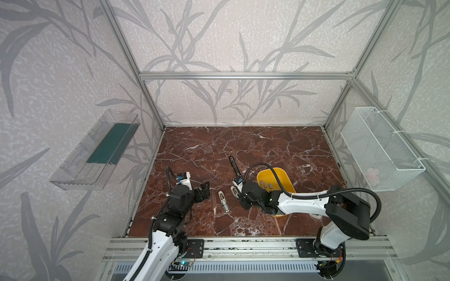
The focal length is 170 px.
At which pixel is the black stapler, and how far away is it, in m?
(233, 162), 1.017 m
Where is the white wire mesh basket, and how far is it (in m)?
(383, 167), 0.774 m
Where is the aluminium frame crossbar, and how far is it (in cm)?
(143, 75), 95.1 cm
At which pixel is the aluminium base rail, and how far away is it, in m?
(115, 249), 0.767 m
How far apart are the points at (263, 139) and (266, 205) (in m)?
0.580
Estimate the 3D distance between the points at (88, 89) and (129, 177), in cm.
46.4
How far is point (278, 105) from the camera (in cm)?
115.6
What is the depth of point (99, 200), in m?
0.721
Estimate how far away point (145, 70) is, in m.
0.952
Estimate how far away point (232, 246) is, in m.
0.772
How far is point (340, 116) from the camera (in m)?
1.135
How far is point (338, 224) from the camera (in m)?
0.467
